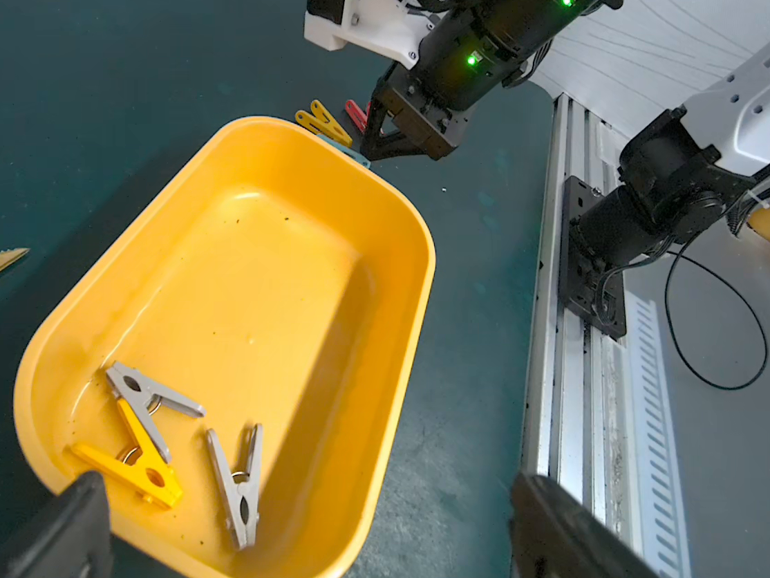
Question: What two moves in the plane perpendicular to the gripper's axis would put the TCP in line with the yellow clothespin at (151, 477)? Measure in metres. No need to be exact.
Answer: 0.08 left and 0.12 down

